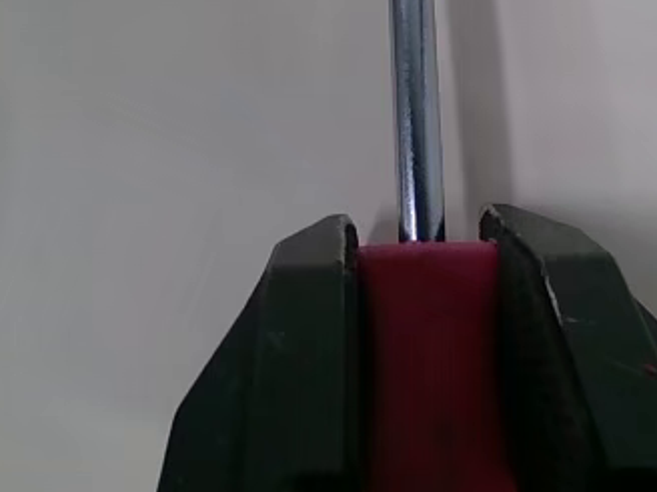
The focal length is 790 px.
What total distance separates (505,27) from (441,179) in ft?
0.078

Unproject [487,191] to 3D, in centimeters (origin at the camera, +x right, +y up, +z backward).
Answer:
(2.1, 0.7, -10.5)

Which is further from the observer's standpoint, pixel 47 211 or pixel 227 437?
pixel 47 211

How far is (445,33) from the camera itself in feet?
0.348

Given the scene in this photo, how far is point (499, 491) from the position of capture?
8.4cm

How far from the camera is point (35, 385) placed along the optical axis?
0.391 ft

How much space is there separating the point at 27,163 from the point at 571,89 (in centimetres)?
8.0

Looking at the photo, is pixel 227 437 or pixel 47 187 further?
pixel 47 187

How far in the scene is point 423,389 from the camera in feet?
0.278

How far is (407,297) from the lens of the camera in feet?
0.283

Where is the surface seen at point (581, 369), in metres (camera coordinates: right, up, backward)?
(0.021, -0.010, -0.065)

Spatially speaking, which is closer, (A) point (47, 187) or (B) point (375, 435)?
(B) point (375, 435)

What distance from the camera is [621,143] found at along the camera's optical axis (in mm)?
102

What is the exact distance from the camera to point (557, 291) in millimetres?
72

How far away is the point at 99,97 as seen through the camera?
0.383 feet

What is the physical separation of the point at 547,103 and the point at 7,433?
0.091 m

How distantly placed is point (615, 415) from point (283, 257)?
3.6cm

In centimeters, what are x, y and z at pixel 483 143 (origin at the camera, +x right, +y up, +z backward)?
(2.1, 1.4, -10.5)

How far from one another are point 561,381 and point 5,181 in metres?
0.089

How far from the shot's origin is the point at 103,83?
0.383 ft

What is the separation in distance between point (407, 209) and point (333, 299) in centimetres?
2.8
